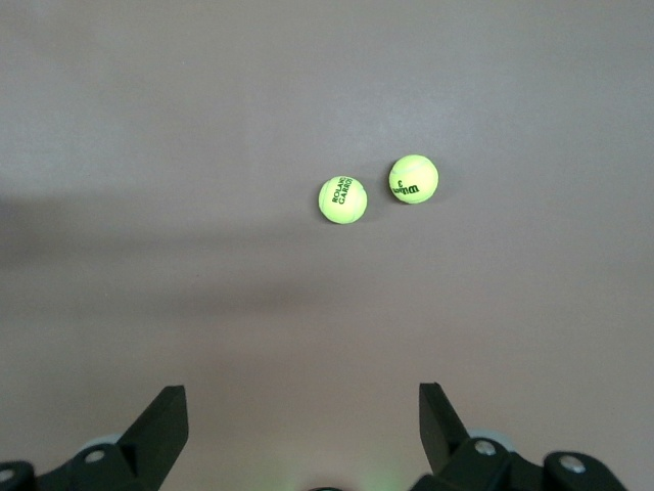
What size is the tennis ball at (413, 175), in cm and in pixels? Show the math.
Real size ≈ 6.6 cm
Edge pixels: (413, 154), (413, 203)
Size in pixels = 203 - 154 = 49 px
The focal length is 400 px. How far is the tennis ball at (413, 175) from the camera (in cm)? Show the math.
Distance from the camera = focal length × real size / size in pixels = 400 × 6.6 / 49 = 53.9 cm
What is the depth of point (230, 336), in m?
0.645
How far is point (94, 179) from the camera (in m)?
0.600
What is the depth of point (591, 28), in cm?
54.9
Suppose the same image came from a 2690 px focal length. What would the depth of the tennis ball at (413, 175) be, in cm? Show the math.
Distance from the camera = focal length × real size / size in pixels = 2690 × 6.6 / 49 = 362.3 cm
